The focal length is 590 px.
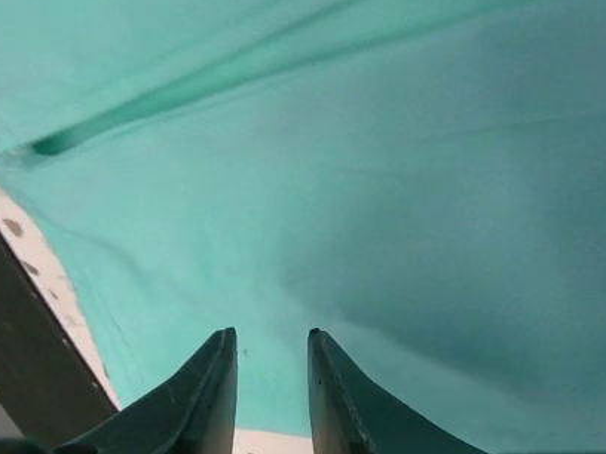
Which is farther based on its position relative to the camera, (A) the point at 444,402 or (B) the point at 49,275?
(B) the point at 49,275

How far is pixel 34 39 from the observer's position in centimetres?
17.6

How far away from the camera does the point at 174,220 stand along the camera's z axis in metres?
0.181

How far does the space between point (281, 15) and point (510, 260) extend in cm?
7.4

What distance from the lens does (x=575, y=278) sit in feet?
0.419

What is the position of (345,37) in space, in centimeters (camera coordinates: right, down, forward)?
(0.9, -4.0, 12.8)

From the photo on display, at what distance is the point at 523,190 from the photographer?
12.4cm

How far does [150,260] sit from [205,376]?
96 millimetres

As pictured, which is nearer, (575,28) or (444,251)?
(575,28)

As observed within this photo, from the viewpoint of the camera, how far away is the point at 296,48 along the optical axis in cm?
13.4

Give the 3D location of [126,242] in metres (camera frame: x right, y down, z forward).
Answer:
(-0.060, 0.005, 0.196)

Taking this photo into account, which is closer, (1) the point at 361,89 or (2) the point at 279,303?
(1) the point at 361,89

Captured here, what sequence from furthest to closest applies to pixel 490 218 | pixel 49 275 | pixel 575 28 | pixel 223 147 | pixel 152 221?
pixel 49 275, pixel 152 221, pixel 223 147, pixel 490 218, pixel 575 28

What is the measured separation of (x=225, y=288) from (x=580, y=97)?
0.377 ft

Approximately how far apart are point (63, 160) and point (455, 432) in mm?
149

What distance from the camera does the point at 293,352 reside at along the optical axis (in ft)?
0.605

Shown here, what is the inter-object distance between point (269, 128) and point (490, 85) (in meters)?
0.054

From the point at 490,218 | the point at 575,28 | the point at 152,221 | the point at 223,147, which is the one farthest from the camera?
the point at 152,221

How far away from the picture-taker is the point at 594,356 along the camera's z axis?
13.4 centimetres

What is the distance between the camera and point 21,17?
0.175 meters

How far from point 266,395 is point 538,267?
0.110 meters

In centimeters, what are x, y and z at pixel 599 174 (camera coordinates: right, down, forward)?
(5.7, -1.0, 11.6)

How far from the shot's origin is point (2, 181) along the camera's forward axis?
21.7 cm
